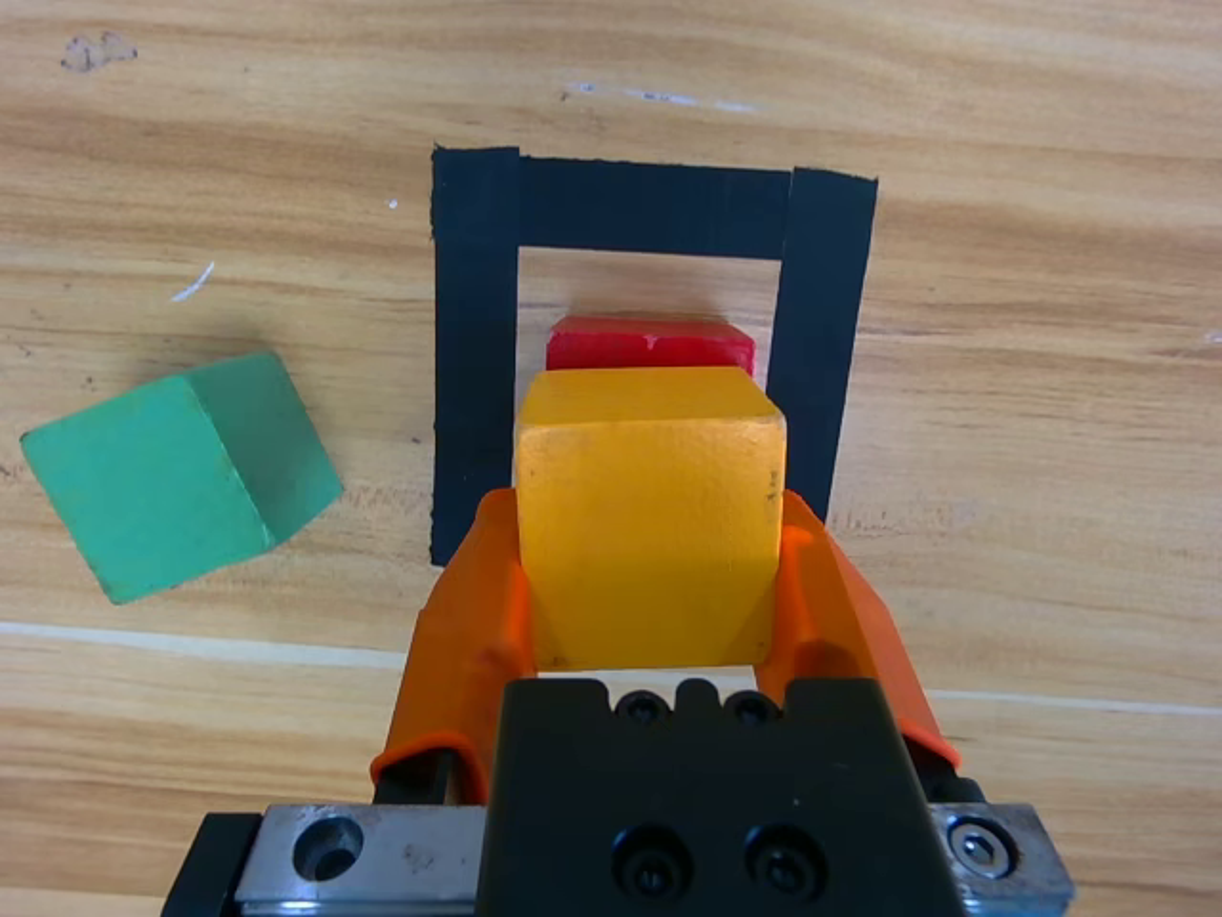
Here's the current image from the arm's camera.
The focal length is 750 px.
If the small matte yellow cube at (652, 469) were stacked directly on top of the green cube at (180, 478), which way would the small matte yellow cube at (652, 469) have to shift sideways in the image: right or left?
left
Would a person facing the camera see the small matte yellow cube at (652, 469) to the left of the green cube at (180, 478)?
yes
